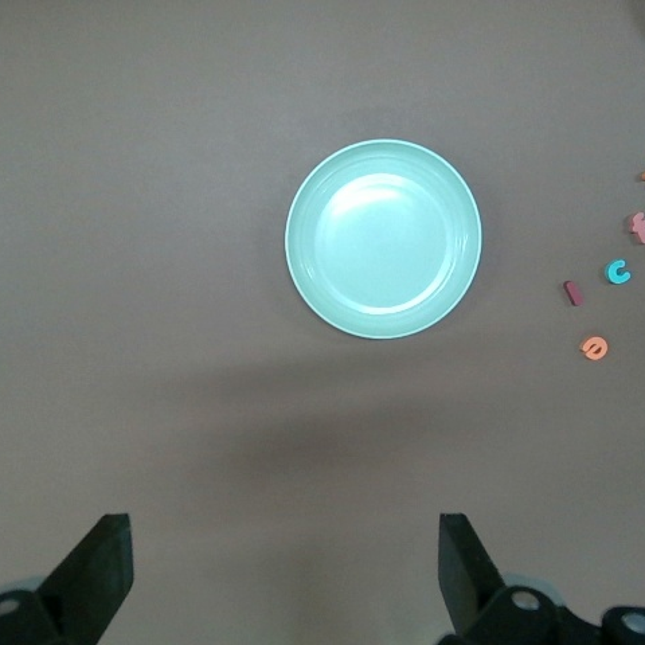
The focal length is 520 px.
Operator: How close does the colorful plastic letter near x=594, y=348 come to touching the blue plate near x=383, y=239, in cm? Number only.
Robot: 15
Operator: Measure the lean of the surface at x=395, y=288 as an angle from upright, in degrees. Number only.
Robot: 88
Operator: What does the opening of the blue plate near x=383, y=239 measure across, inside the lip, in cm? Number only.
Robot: 19
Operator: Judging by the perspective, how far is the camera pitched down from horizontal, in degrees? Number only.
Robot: 81
